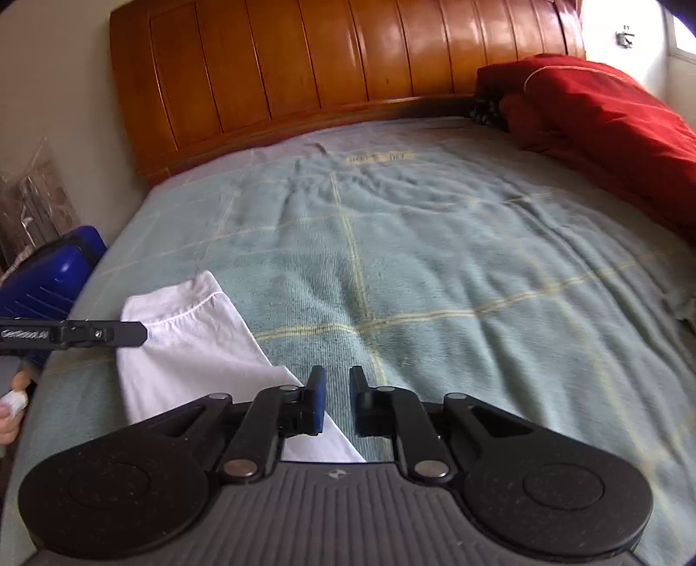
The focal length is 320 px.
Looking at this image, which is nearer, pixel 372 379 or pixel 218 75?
pixel 372 379

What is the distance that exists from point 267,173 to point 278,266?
30.0 cm

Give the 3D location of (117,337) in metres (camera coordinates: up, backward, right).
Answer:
(-0.026, -0.186, -0.151)

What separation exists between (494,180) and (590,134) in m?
0.21

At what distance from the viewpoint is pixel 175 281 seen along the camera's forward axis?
0.963 feet

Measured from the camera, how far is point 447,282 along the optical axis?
24.3 cm

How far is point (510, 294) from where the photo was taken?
22.3 centimetres

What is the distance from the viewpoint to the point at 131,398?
0.17 metres

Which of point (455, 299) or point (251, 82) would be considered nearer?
point (455, 299)

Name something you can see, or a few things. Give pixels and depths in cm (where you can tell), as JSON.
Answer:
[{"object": "garment", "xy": [187, 362], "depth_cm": 18.8}, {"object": "wooden headboard", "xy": [348, 65], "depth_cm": 65.0}, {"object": "red quilt", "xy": [600, 113]}, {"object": "blue case", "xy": [52, 270]}]

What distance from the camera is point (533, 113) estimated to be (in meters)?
0.46

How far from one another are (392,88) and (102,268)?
0.76m

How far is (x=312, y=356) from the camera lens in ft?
0.67

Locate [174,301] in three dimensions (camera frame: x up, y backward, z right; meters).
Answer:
(-0.002, -0.253, -0.139)

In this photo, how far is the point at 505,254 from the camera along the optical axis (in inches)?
10.32

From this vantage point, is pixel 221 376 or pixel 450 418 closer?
pixel 450 418

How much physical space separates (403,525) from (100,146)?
1.12m

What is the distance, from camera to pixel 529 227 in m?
0.29
